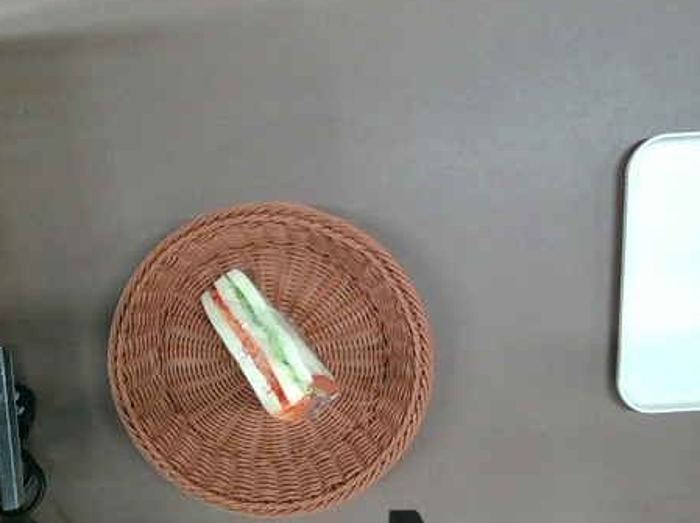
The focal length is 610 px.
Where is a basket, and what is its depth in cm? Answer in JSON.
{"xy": [370, 438], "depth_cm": 58.0}
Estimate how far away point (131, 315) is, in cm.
53.9
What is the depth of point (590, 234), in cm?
56.8
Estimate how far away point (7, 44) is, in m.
0.550
